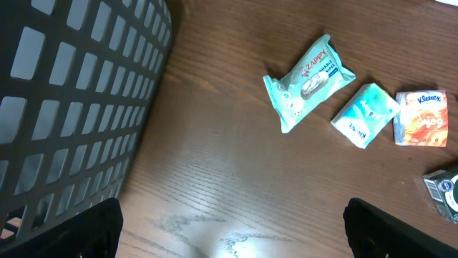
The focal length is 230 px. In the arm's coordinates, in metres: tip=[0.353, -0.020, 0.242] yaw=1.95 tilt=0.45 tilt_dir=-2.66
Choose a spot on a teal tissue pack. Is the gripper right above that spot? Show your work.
Teal tissue pack: at (318, 76)
Where the gripper would land: (238, 150)
Offset right in the image ≈ 0.104 m
Offset up in the image ≈ 0.101 m
Image right, in the arm's axes = (cos(yaw), sin(yaw)) = (cos(1.95), sin(1.95)) = (-0.370, 0.929)
Image up, in the arm's axes = (-sin(yaw), cos(yaw)) = (-0.929, -0.370)
Move = offset right · image right + offset up · image up = 0.104 · (-0.370, 0.929) + 0.101 · (-0.929, -0.370) = (-0.132, 0.059) m
New position = tip + move = (0.353, -0.020) + (-0.132, 0.059) = (0.221, 0.039) m
Distance to move = √((-0.132)² + 0.059²) = 0.145 m
Lined up (within 0.02 m)? 0.145 ≥ 0.02, so no
